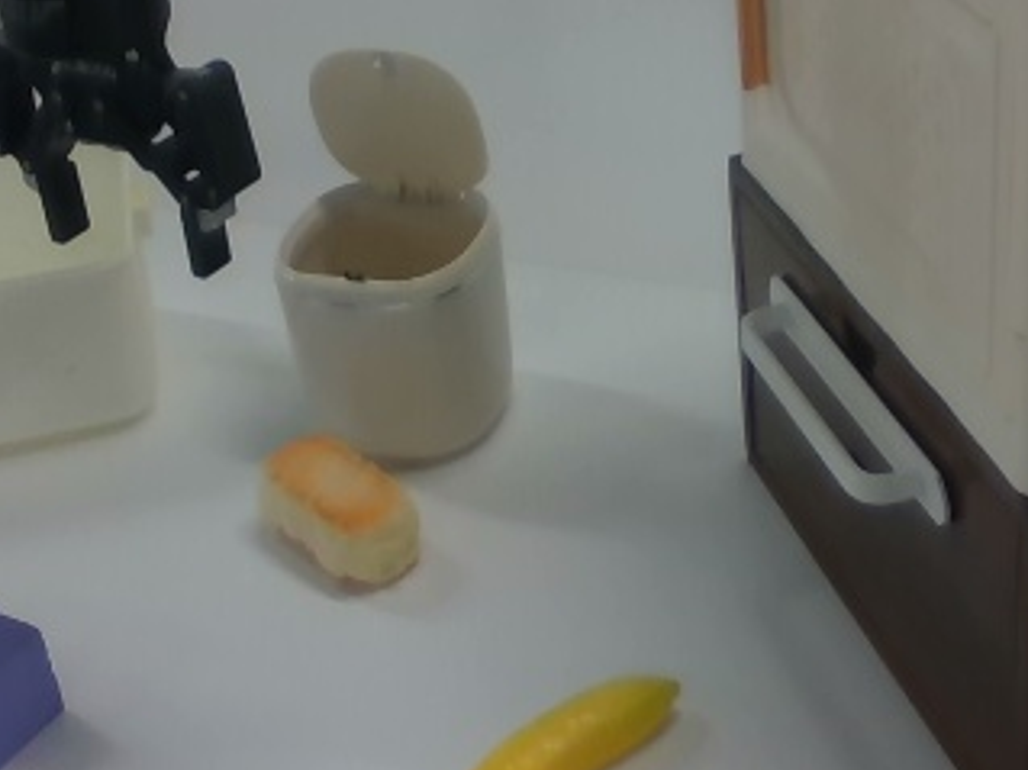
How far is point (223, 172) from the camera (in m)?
0.86
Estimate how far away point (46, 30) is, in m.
0.84
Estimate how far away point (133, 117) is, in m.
0.88
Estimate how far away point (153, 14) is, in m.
0.86
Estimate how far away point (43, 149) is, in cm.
91.4
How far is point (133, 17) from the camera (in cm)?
85.0
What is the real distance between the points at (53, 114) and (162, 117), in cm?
5.1
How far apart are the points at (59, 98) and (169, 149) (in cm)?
5.6
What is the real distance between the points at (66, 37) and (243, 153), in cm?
9.2
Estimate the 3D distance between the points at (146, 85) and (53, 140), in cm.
7.5
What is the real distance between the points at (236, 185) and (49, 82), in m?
0.10
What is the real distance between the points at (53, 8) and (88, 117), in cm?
7.0
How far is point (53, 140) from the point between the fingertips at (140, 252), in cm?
6.8
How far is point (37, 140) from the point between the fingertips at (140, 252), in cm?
7.2
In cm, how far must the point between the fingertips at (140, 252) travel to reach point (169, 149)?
7.6
